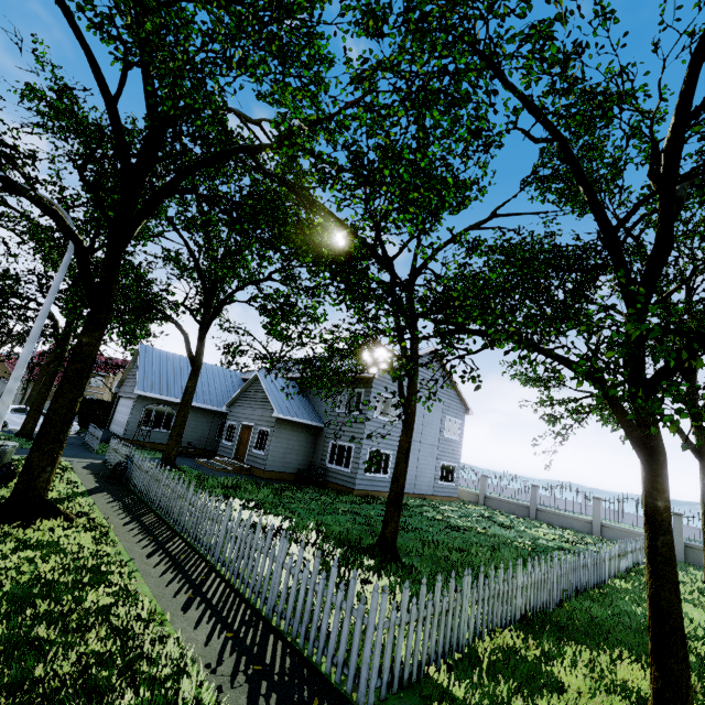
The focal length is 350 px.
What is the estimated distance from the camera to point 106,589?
5.09 meters

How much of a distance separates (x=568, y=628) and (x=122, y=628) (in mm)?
7430

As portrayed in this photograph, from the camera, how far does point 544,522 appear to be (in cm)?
2141

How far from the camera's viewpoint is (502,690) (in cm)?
432

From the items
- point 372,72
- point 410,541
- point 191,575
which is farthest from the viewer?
point 410,541

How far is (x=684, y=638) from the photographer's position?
4.46 meters

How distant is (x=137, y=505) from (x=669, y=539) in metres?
11.5

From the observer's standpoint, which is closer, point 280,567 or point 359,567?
point 280,567

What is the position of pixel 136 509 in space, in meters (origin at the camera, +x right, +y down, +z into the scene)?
(-5.70, 4.14, 9.29)

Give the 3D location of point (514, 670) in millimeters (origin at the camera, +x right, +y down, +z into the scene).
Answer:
(2323, 4543, 5039)

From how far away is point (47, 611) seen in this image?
429 cm

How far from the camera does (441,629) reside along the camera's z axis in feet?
15.8

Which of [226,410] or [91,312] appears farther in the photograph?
[226,410]

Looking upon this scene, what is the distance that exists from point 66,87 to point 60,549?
12457 mm

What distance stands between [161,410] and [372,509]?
1565 centimetres

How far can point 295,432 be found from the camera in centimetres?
1998

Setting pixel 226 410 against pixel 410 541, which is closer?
pixel 410 541

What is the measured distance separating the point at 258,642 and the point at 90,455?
16.2 m

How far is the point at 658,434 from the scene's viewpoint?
17.2ft

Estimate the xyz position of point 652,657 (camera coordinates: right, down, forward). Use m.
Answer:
(3.87, 3.93, 4.55)

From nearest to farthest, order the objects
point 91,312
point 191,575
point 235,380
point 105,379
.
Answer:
point 191,575 → point 91,312 → point 235,380 → point 105,379

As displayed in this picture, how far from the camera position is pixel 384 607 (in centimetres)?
410

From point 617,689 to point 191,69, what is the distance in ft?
44.0
